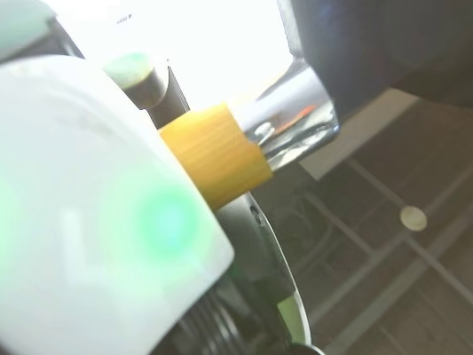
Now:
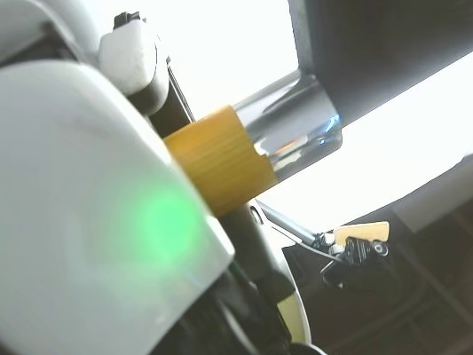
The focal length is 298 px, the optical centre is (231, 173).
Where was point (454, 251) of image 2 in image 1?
[353, 193]
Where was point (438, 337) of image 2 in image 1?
[345, 269]
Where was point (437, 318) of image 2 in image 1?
[343, 253]
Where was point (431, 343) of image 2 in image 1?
[339, 275]
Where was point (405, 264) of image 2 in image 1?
[313, 211]
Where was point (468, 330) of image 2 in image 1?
[366, 258]
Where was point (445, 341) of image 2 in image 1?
[349, 271]
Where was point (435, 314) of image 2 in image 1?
[341, 250]
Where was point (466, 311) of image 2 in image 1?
[364, 242]
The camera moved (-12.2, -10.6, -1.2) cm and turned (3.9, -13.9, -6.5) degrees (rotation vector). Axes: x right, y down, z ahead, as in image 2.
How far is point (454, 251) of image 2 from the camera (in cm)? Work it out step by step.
In image 1: (353, 193)
Lens distortion: too large to triangulate
Estimated depth ≈ 194.3 cm
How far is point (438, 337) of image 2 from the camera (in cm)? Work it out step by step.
In image 1: (345, 269)
Lens distortion: too large to triangulate
Estimated depth ≈ 180.5 cm
